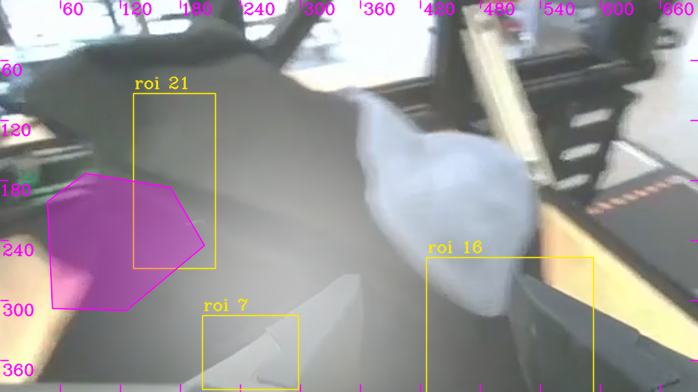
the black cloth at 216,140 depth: 0.139 meters
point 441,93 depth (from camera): 0.395 meters
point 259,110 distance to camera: 0.148 meters
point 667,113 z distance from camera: 2.074 meters
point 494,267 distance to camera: 0.127 meters
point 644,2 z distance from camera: 0.436 meters
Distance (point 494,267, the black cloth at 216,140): 0.088 meters
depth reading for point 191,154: 0.136 meters
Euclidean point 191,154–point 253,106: 0.026 meters
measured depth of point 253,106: 0.149 meters
